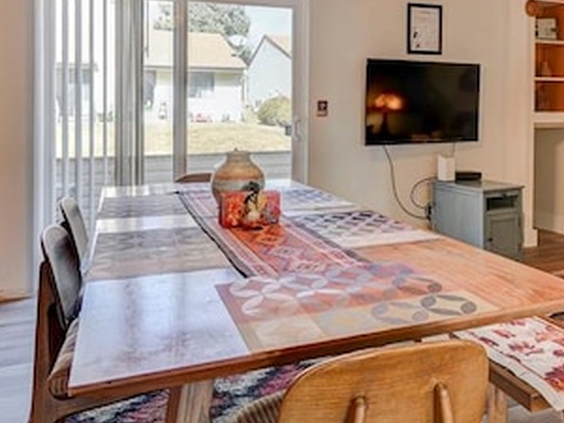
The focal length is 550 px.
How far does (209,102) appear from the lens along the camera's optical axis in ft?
12.4

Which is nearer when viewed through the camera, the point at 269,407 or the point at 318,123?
the point at 269,407

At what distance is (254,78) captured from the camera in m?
3.86

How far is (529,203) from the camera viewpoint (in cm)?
473

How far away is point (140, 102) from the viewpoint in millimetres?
3521

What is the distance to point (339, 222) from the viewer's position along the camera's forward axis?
1.90 metres

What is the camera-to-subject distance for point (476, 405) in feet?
3.14

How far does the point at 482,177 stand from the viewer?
4.59 meters

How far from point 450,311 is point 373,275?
266 millimetres

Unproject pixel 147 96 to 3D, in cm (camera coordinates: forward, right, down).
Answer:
(361, -88, -76)

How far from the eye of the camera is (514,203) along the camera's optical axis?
13.4 feet

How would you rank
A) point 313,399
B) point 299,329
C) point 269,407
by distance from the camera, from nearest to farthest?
point 313,399 → point 299,329 → point 269,407

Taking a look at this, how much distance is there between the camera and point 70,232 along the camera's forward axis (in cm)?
184

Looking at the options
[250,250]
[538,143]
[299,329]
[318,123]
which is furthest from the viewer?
[538,143]

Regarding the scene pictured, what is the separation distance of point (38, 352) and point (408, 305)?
954 mm

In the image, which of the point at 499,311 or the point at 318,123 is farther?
the point at 318,123

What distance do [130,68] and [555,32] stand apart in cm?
385

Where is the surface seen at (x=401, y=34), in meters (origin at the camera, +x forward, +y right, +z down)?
(4.21, 0.94, -1.39)

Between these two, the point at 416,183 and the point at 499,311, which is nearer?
the point at 499,311

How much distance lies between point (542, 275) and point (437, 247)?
0.33 m

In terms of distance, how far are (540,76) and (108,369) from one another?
5.05 metres

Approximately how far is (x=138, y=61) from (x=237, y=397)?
222 centimetres

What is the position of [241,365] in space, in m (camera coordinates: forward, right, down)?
(0.91, -0.06, 0.25)
